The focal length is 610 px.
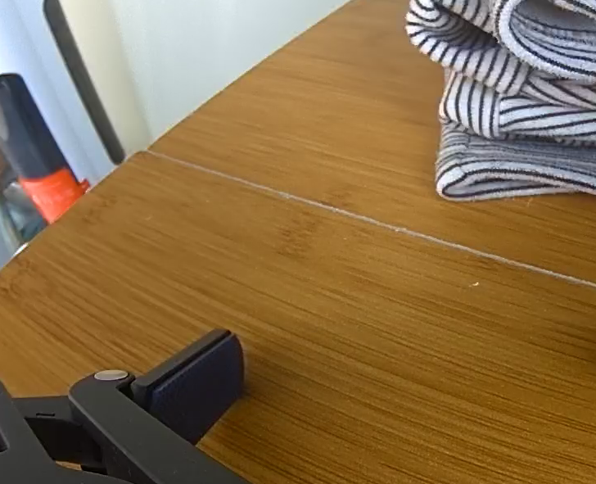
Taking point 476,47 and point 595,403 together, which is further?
point 476,47

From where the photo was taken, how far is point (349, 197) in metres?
0.215

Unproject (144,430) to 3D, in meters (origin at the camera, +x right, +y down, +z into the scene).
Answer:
(-0.024, 0.028, 0.087)

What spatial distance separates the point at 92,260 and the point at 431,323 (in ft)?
0.394

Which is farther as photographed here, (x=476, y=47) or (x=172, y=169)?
(x=172, y=169)

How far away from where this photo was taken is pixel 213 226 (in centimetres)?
21.4

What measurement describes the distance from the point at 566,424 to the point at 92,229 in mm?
174

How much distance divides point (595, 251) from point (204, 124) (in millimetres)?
173

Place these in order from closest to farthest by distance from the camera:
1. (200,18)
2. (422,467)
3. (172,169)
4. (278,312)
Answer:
1. (422,467)
2. (278,312)
3. (172,169)
4. (200,18)

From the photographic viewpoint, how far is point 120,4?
0.737 metres

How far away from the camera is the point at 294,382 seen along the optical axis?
0.161 m

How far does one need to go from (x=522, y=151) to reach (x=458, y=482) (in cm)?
11.6

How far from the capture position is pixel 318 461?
0.468 ft

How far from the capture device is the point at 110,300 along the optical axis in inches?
7.62

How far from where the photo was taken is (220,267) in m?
0.198

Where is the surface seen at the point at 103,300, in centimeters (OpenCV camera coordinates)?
(-6.5, 2.0, 19.4)

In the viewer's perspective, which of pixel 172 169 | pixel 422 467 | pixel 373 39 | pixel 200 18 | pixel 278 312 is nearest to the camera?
pixel 422 467

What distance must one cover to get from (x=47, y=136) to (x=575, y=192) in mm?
609

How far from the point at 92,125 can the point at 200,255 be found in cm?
57.8

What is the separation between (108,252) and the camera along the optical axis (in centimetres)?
21.2

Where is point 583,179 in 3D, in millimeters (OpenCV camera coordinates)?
(91, -19, 181)

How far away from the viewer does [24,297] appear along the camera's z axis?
0.659 feet
